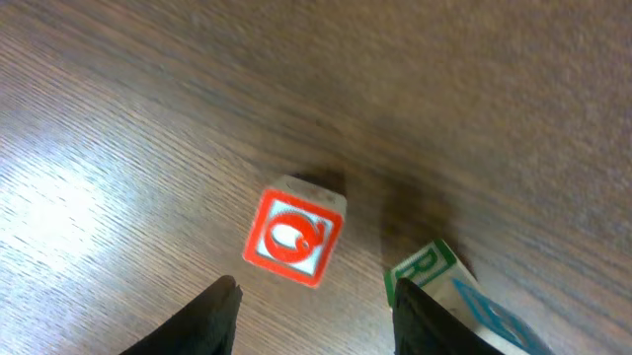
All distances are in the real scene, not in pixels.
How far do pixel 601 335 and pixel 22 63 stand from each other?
0.287 metres

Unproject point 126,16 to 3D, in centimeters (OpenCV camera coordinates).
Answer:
(-8.3, -7.2, 14.1)

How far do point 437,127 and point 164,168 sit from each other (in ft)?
0.403

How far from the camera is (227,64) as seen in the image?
139mm

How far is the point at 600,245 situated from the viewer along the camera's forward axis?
5.09 inches

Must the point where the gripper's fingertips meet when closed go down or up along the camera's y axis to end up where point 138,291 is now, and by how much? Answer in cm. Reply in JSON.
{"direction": "down", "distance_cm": 2.3}

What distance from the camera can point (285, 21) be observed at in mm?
133

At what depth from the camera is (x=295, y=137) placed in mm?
139

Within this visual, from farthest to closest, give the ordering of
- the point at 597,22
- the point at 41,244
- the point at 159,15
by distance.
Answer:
the point at 41,244 → the point at 159,15 → the point at 597,22

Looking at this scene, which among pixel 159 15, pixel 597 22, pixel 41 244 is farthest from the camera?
pixel 41 244

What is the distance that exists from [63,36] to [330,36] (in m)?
0.123

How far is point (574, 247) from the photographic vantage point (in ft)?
0.429

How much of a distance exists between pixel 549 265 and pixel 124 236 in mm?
193

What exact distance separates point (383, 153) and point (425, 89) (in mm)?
31

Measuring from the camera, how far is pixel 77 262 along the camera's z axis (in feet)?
0.532

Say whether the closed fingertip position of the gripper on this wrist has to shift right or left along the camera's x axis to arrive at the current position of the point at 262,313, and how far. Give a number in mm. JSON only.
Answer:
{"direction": "left", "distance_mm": 24}

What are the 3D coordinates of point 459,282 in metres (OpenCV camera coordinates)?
(0.049, 0.035, 0.105)

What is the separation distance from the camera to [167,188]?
15.0 centimetres

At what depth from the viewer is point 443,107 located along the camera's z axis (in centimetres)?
13.0

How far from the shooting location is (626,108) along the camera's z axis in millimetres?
122

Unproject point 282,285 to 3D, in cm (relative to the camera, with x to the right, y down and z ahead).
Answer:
(-1.4, 5.1, 14.9)

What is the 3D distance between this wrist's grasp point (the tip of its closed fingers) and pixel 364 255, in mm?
53

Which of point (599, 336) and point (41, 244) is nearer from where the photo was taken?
point (599, 336)

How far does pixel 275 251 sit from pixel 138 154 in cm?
8.5

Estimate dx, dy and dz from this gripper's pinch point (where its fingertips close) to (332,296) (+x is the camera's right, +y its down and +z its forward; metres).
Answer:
(0.009, 0.020, 0.052)

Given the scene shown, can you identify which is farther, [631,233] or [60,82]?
[60,82]

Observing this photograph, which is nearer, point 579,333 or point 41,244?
point 579,333
